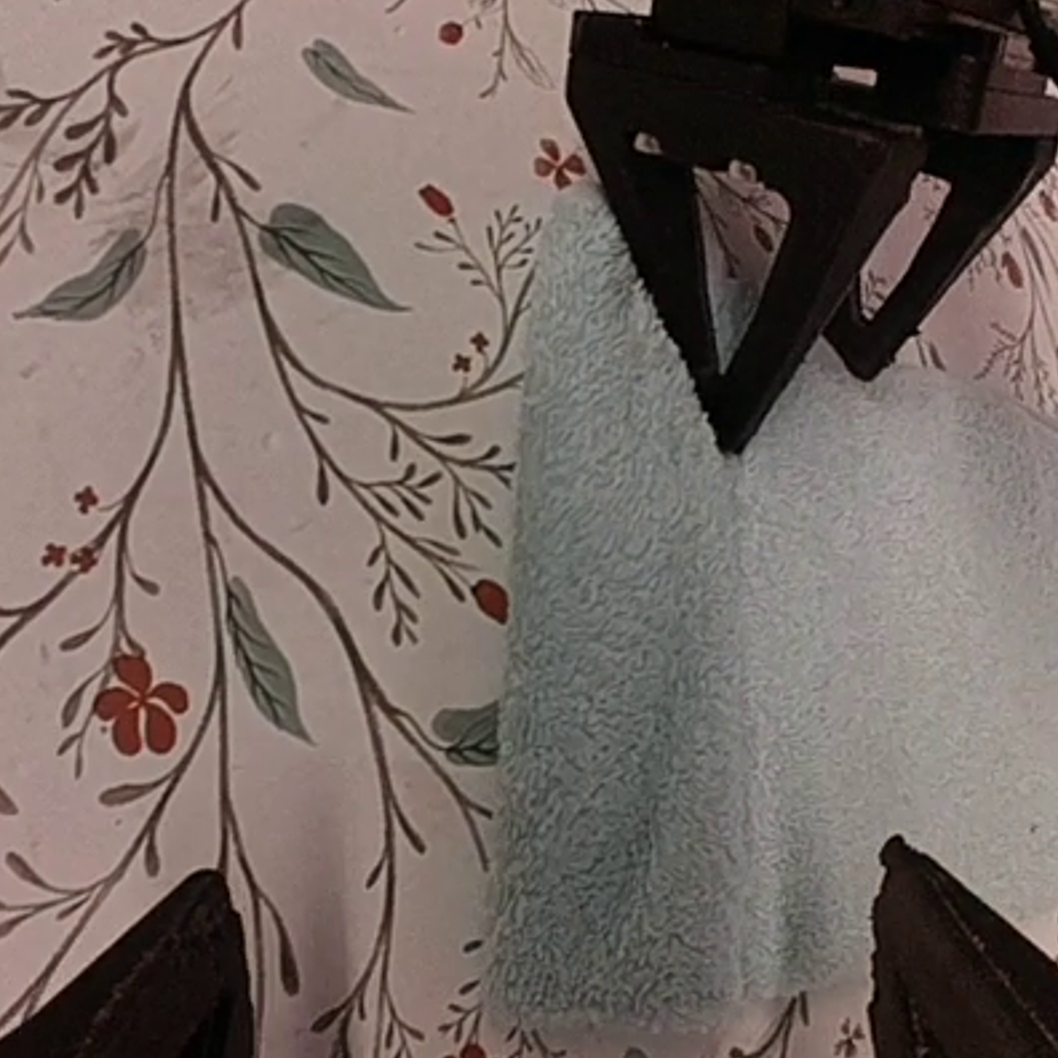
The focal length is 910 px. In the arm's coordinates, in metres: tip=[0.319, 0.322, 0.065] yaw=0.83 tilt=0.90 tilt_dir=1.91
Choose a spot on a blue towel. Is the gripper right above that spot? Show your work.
Blue towel: pixel (816, 645)
Spot straight below the gripper: (379, 860)
Offset right in the picture ≈ 0.094 m
Offset up in the picture ≈ 0.039 m
Picture right, in the arm's axes = (cos(yaw), sin(yaw)) = (cos(0.83), sin(0.83)) = (0.675, 0.738)
Picture up, in the arm's axes = (-sin(yaw), cos(yaw)) = (-0.738, 0.675)
Move = offset right × picture right + offset up × picture up = 0.094 × (0.675, 0.738) + 0.039 × (-0.738, 0.675) = (0.035, 0.096) m
Goal = tip + move = (0.319, 0.322) + (0.035, 0.096) = (0.354, 0.418) m
Distance to move = √(0.035² + 0.096²) = 0.102 m
Lined up (within 0.02 m)? 0.102 ≥ 0.02, so no
